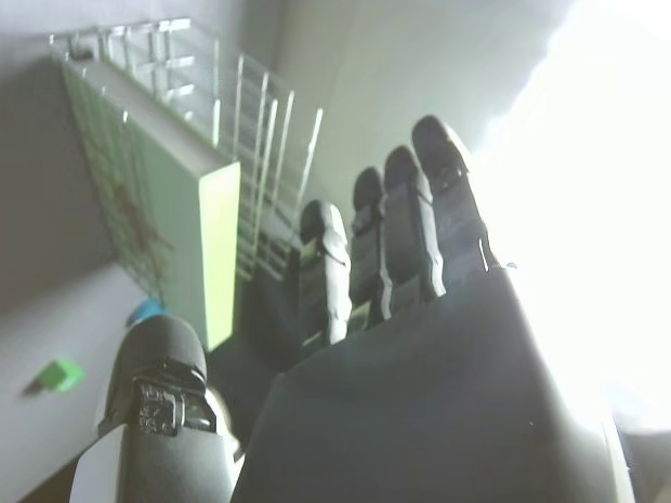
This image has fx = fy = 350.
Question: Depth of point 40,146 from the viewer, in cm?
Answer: 28.6

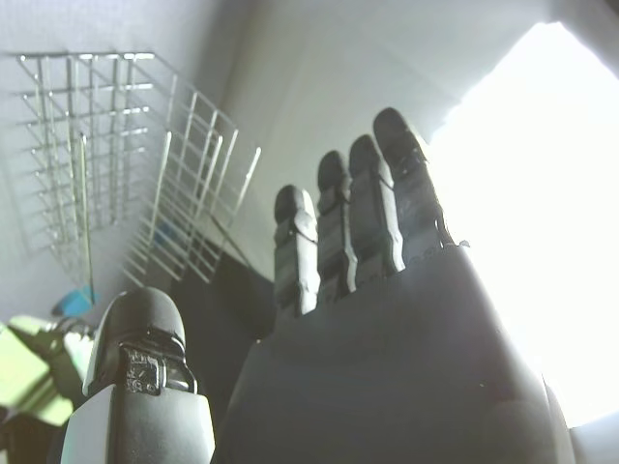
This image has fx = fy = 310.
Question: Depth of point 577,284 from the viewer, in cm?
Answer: 43.3

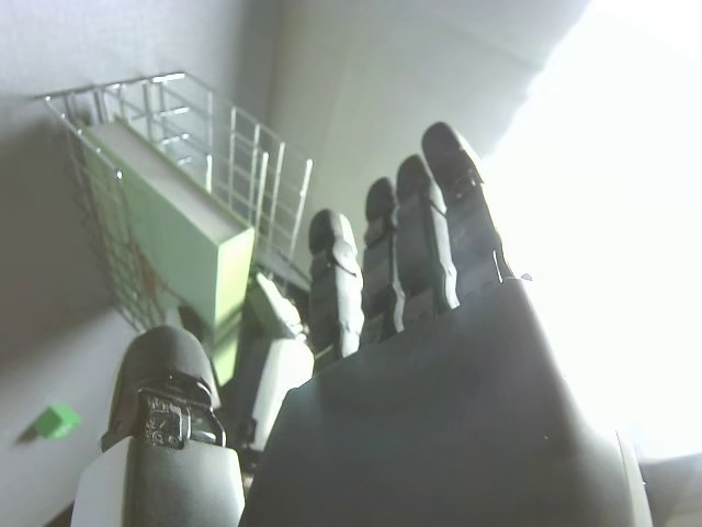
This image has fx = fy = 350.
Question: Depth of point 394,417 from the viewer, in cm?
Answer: 7.2

